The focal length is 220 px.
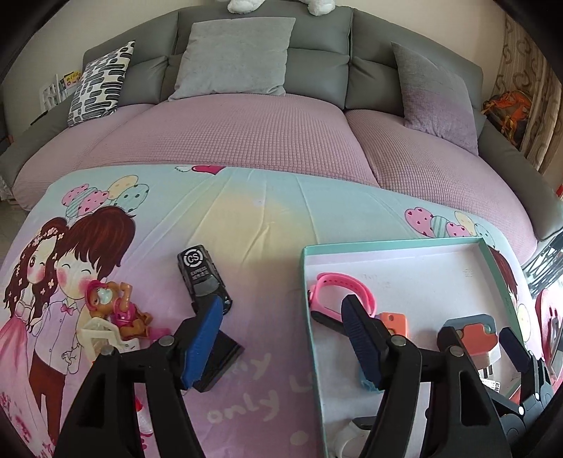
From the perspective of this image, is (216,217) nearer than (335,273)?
No

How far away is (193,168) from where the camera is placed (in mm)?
308

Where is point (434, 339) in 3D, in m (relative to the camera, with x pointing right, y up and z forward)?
(0.159, -0.099, 0.164)

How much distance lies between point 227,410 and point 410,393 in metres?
0.146

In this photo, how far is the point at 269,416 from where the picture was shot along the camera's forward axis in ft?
0.426

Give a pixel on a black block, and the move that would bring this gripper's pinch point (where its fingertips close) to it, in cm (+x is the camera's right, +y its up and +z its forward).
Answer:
[225,356], offset (-3.9, -4.6, 0.6)

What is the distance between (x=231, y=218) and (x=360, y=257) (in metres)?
0.148

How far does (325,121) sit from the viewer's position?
486 mm

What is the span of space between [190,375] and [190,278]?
0.116 meters

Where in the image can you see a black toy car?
[201,275]

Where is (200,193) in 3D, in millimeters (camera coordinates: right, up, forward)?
(-105, 65, 266)

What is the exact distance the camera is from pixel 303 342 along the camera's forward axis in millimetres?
170

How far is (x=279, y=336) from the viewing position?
172 mm

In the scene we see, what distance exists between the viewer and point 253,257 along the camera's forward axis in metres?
0.216

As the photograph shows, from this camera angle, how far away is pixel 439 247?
0.221 m

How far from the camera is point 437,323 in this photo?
17.4 centimetres

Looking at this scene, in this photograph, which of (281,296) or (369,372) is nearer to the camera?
(369,372)

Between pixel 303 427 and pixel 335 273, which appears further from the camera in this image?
pixel 335 273

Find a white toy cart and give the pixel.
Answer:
(99, 331)

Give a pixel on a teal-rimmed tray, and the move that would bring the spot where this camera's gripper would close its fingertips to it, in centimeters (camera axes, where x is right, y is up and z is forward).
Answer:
(387, 245), offset (11.1, 3.2, 7.5)

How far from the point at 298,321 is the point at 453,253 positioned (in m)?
0.239

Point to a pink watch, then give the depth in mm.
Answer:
(338, 292), 196 mm
